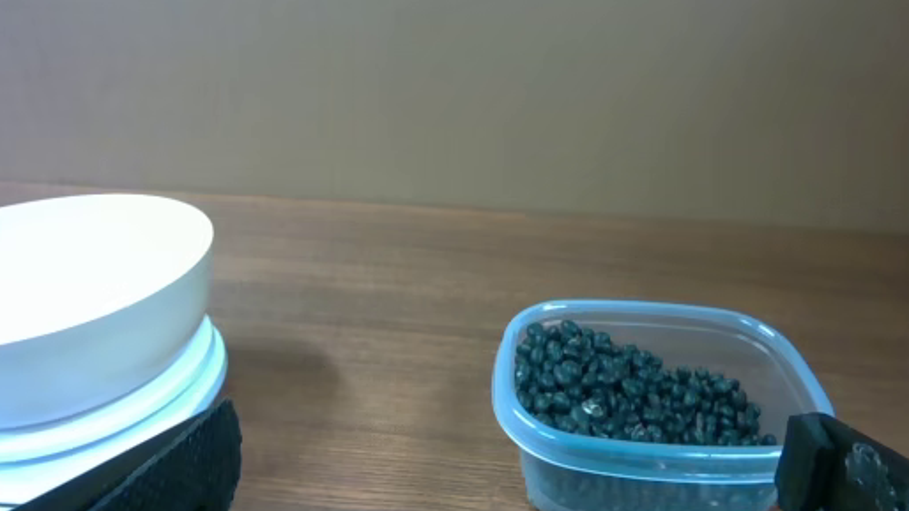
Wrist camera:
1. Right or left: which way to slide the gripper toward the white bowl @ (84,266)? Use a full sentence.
With the gripper as reference, the white bowl @ (84,266) sits to the left.
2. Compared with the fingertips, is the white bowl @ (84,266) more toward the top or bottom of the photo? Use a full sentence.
The white bowl @ (84,266) is nearer the top of the photo than the fingertips.
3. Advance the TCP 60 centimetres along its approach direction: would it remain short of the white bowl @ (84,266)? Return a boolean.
False
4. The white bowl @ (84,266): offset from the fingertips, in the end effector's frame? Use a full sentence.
Move the gripper 28.4 centimetres left, 10.3 centimetres down and 25.0 centimetres forward.
